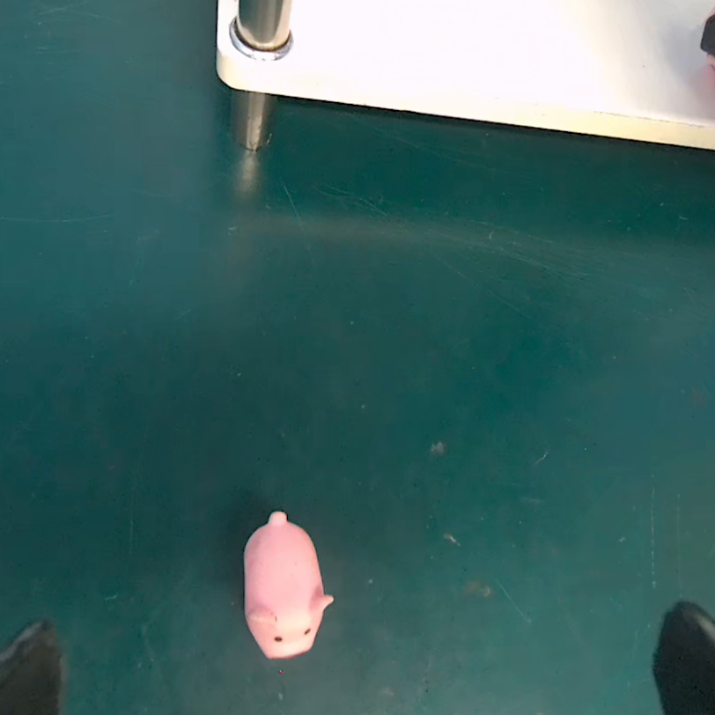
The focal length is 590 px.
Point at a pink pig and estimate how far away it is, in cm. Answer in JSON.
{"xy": [289, 599], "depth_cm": 22.4}
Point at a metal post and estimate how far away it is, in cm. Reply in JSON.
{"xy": [265, 11], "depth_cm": 25.8}
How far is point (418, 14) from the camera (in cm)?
31.3
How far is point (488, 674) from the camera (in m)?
0.254
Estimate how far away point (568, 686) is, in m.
0.259
